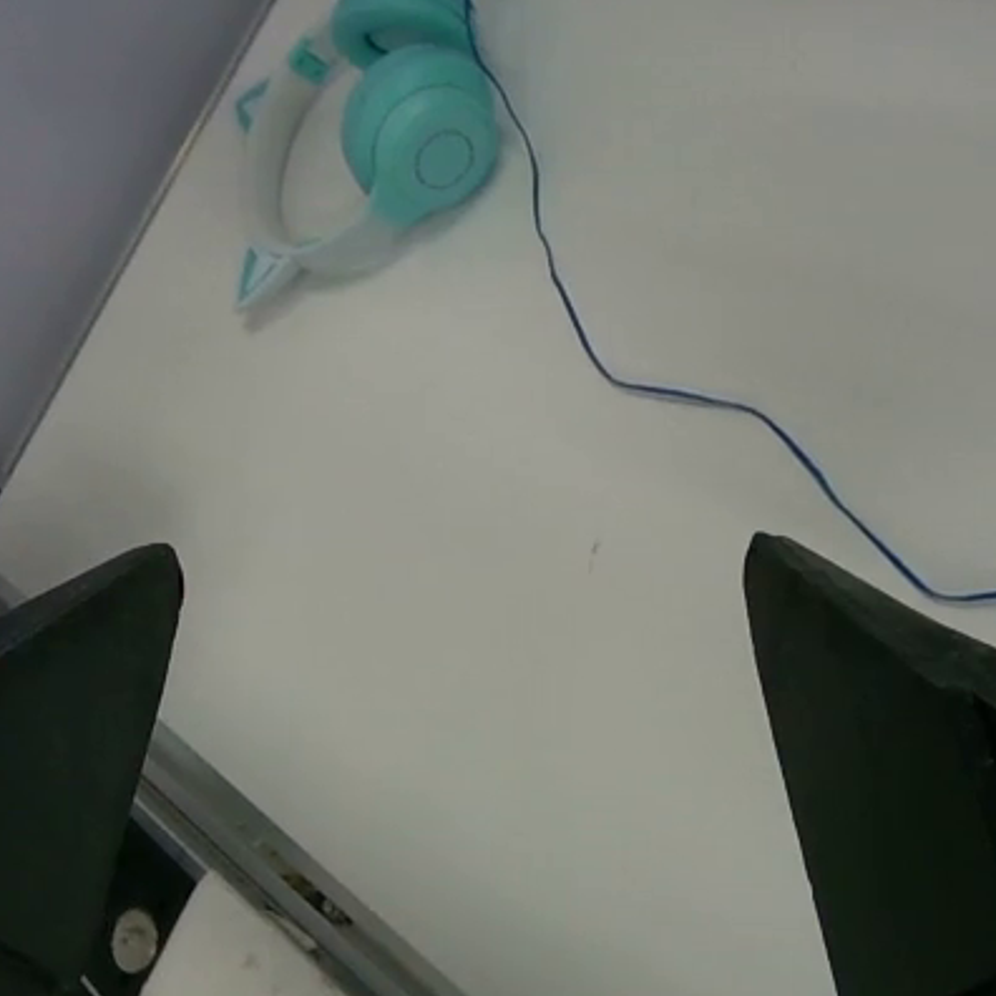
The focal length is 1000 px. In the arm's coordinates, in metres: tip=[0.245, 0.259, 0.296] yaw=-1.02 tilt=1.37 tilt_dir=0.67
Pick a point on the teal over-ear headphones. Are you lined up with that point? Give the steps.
Teal over-ear headphones: at (421, 137)
Going straight down, the gripper lands at: (850, 774)
Error right in the picture ≈ -0.145 m
Error up in the picture ≈ 0.309 m
Picture right, in the arm's axes = (cos(yaw), sin(yaw)) = (cos(-1.02), sin(-1.02)) = (0.523, -0.852)
Picture up, in the arm's axes = (-sin(yaw), cos(yaw)) = (0.852, 0.523)
Move = error right × picture right + error up × picture up = -0.145 × (0.523, -0.852) + 0.309 × (0.852, 0.523) = (0.187, 0.285) m
Goal = tip + move = (0.245, 0.259) + (0.187, 0.285) = (0.432, 0.544) m
Distance to move = √(0.187² + 0.285²) = 0.341 m
Lined up (within 0.02 m)? 0.341 ≥ 0.02, so no
